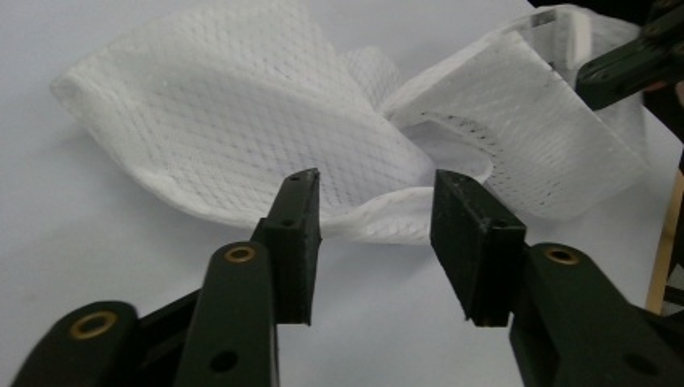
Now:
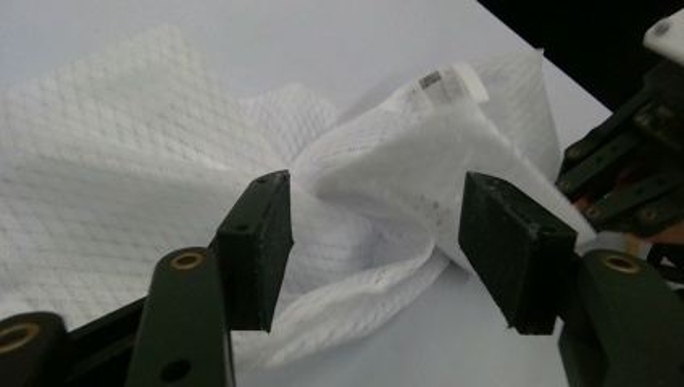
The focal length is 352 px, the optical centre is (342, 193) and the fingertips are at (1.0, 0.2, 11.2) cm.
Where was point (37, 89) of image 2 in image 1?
[189, 18]
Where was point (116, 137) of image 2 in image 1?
[242, 65]
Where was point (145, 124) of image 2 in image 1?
[262, 59]
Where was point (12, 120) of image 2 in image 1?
[175, 35]
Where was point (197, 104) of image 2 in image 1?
[303, 49]
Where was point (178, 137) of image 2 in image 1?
[285, 73]
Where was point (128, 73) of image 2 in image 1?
[253, 16]
